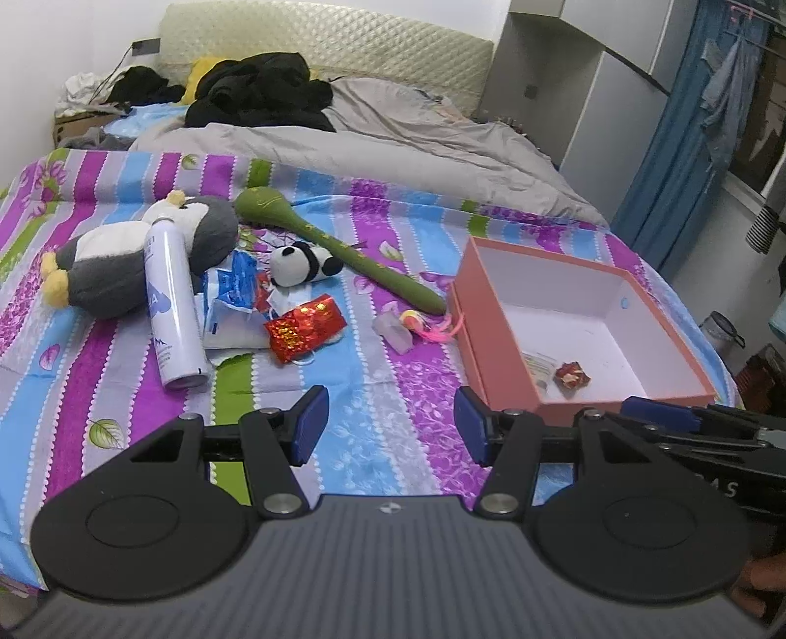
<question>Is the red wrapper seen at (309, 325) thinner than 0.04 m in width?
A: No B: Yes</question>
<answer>A: No</answer>
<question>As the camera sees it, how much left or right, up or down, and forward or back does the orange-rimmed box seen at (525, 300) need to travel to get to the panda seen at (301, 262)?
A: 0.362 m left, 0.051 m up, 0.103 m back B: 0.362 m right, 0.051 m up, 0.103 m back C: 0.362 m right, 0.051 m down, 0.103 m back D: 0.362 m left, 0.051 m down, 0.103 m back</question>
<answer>A: 0.362 m left, 0.051 m up, 0.103 m back</answer>
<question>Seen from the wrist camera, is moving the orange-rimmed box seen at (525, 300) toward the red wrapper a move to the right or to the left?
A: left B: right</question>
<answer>A: left</answer>
